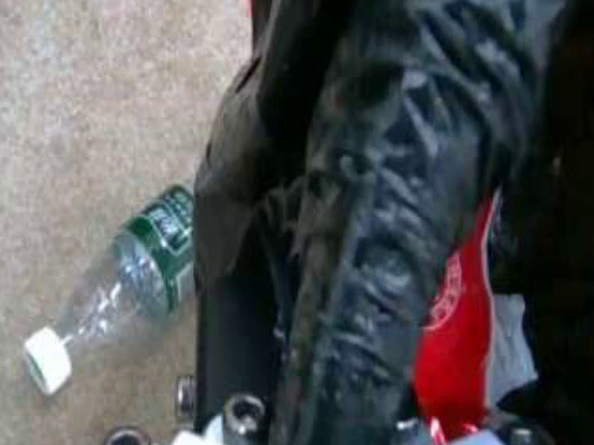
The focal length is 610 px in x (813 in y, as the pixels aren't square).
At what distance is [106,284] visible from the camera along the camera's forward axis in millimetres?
415

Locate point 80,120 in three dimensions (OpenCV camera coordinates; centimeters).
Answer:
(-18.9, -6.7, 51.9)

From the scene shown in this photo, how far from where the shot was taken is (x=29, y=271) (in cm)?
44.2

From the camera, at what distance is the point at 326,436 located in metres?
0.082

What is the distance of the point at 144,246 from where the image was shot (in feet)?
1.396

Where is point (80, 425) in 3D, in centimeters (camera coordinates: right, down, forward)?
(-15.2, 10.7, 41.0)

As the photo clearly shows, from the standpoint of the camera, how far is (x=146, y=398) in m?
0.440

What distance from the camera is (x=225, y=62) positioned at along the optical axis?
0.625m

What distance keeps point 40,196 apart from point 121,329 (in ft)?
0.393

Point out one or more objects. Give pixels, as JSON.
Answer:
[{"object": "clear bottle", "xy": [117, 286]}]

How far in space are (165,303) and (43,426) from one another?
0.349 feet

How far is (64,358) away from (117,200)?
14.1 centimetres

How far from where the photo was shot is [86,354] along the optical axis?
41.0 centimetres

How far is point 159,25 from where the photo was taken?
0.608 m
